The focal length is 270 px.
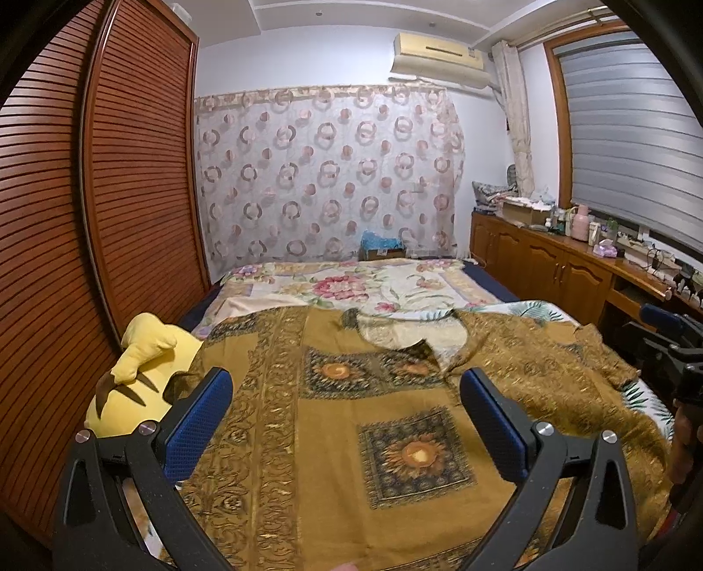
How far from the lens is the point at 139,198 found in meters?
0.670

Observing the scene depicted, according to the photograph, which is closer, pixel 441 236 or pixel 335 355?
pixel 335 355

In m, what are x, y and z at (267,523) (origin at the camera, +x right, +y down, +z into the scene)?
(-0.062, 0.184, 0.158)

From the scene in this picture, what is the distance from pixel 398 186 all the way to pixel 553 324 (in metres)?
1.850

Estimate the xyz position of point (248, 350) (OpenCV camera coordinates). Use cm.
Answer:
(-12.4, 7.0, 33.3)

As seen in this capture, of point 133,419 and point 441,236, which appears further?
point 441,236

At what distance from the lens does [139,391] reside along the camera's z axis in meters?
0.392

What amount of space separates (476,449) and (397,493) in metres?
0.088

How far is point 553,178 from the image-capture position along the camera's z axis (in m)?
1.472

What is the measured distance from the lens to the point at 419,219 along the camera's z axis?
83.14 inches

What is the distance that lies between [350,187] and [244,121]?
39.70 inches

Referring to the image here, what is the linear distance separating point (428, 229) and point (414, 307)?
136.7cm

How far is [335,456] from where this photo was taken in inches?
8.74

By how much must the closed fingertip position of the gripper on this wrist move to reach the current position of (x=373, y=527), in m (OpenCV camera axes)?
(0.023, 0.147, 0.026)

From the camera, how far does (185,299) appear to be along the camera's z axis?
39.41 inches

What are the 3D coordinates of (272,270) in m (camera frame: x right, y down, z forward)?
(-0.377, -0.138, 1.405)

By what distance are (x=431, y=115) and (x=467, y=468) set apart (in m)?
2.335

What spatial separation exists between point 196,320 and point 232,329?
66.0cm

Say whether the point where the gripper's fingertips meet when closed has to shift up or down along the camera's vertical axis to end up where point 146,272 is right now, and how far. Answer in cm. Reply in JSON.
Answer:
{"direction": "up", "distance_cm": 11.4}

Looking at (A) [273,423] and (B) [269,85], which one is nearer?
(A) [273,423]

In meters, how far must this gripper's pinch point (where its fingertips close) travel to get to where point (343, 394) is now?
0.181

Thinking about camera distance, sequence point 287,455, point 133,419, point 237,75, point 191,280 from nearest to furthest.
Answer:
point 287,455
point 133,419
point 191,280
point 237,75

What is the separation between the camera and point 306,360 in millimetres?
334

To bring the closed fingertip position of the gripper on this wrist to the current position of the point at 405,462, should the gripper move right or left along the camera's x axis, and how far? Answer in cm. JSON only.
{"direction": "right", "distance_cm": 5.7}

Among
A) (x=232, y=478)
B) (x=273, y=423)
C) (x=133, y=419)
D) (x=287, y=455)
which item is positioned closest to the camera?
(x=232, y=478)

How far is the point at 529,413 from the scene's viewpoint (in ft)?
0.780

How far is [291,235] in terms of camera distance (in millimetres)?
2076
